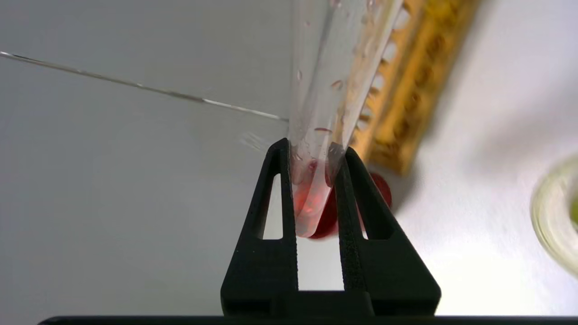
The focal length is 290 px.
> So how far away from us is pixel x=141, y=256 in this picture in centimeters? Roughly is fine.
44 centimetres
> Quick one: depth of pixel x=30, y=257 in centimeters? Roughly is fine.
36 centimetres
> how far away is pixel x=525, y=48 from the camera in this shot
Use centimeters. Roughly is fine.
25 centimetres
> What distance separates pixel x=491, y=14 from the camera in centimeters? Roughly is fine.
27 centimetres
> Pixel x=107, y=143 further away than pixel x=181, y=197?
nope
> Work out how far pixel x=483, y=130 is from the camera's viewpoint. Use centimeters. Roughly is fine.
27 centimetres
